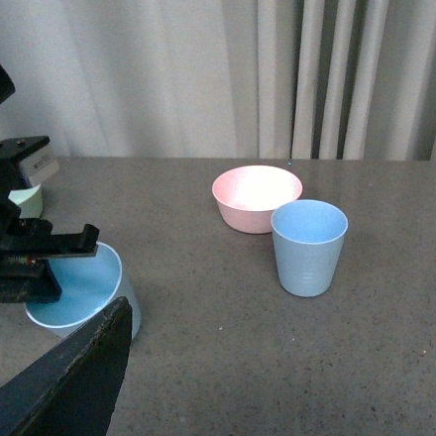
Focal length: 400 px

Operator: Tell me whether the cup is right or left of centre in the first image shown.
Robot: Right.
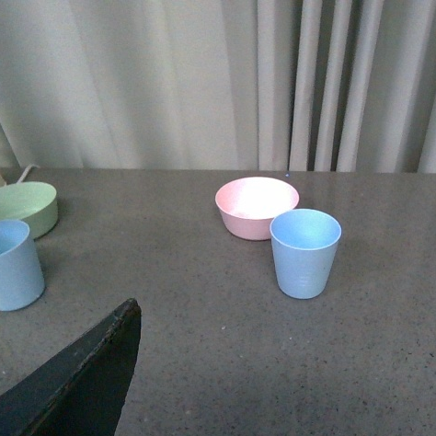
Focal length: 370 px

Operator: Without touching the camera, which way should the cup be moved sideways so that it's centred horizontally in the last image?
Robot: Left.
